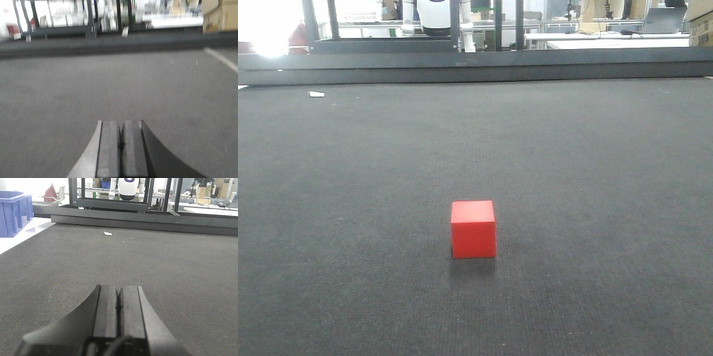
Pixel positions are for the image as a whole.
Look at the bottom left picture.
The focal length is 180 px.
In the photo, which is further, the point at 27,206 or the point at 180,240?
the point at 27,206

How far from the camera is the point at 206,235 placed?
0.89m

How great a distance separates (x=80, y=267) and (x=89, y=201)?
3.911ft

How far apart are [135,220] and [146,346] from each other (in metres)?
0.88

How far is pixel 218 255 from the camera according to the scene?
641 mm

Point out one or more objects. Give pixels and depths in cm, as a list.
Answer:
- blue crate [15, 213]: 79.5 cm

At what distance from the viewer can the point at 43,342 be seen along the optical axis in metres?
0.06

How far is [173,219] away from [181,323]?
68.6cm

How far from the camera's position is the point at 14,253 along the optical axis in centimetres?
55.6

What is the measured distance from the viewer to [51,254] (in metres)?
0.56

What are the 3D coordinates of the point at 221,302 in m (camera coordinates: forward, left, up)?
(0.374, -0.215, -0.088)

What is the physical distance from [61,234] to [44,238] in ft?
0.26

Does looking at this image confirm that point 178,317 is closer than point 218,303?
Yes

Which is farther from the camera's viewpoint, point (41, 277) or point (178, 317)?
point (41, 277)

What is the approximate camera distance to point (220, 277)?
0.48 metres

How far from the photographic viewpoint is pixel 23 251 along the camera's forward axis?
1.869 ft

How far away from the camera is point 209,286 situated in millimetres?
434

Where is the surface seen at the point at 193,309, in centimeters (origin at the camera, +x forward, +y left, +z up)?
(34.4, -14.6, -9.5)
